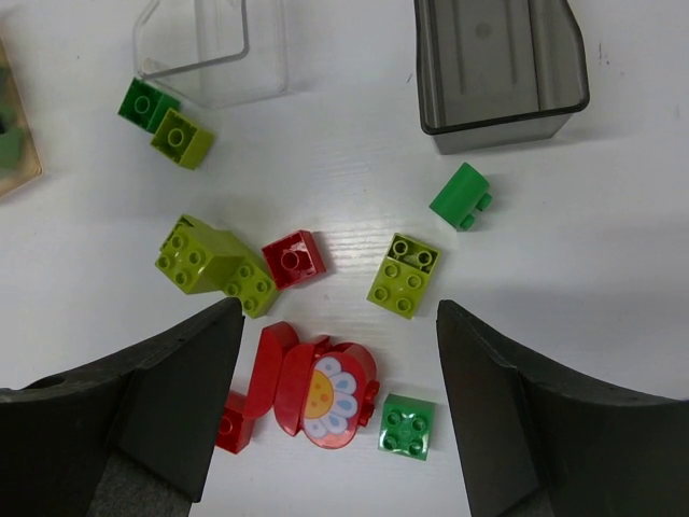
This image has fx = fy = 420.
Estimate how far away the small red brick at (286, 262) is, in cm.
29.1
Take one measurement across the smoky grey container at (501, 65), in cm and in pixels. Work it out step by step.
Real span ~ 8.0 cm
Edge pixels: (417, 78), (586, 64)
Apparent span = sqrt((586 - 417)**2 + (78 - 64)**2) = 170 px
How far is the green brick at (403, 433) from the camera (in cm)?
25.8
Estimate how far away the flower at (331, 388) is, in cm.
27.1
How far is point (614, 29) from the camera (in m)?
0.25
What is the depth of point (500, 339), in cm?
10.3
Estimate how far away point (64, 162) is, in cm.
36.0
